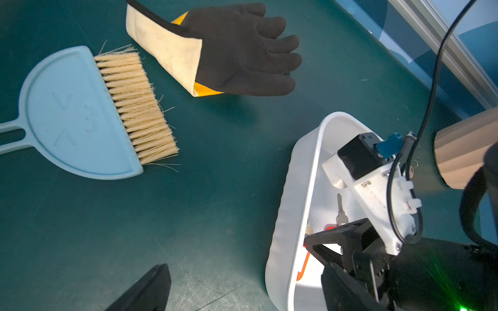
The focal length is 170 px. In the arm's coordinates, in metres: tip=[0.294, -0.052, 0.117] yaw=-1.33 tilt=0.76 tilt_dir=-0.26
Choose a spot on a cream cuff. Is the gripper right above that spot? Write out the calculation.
Cream cuff: pixel (174, 50)
Going straight down, the gripper lands at: (206, 231)
Error right in the picture ≈ -0.044 m
Error up in the picture ≈ 0.172 m
Picture right, in the arm's axes = (cos(yaw), sin(yaw)) = (cos(-1.33), sin(-1.33)) = (0.238, -0.971)
Picture up, in the arm's axes = (-sin(yaw), cos(yaw)) = (0.971, 0.238)
Move = error right · picture right + error up · picture up = -0.044 · (0.238, -0.971) + 0.172 · (0.971, 0.238) = (0.157, 0.084) m
Goal = tip + move = (0.294, -0.052) + (0.157, 0.084) = (0.451, 0.032) m
Distance to move = √(0.157² + 0.084²) = 0.178 m
Lined up (within 0.02 m)? 0.178 ≥ 0.02, so no
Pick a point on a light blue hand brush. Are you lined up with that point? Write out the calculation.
Light blue hand brush: pixel (80, 115)
Going straight down, the gripper lands at: (206, 231)
Error right in the picture ≈ -0.116 m
Error up in the picture ≈ 0.102 m
Picture right, in the arm's axes = (cos(yaw), sin(yaw)) = (cos(-1.33), sin(-1.33)) = (0.238, -0.971)
Picture up, in the arm's axes = (-sin(yaw), cos(yaw)) = (0.971, 0.238)
Move = error right · picture right + error up · picture up = -0.116 · (0.238, -0.971) + 0.102 · (0.971, 0.238) = (0.071, 0.137) m
Goal = tip + move = (0.294, -0.052) + (0.071, 0.137) = (0.365, 0.085) m
Distance to move = √(0.071² + 0.137²) = 0.154 m
Lined up (within 0.02 m)? 0.154 ≥ 0.02, so no
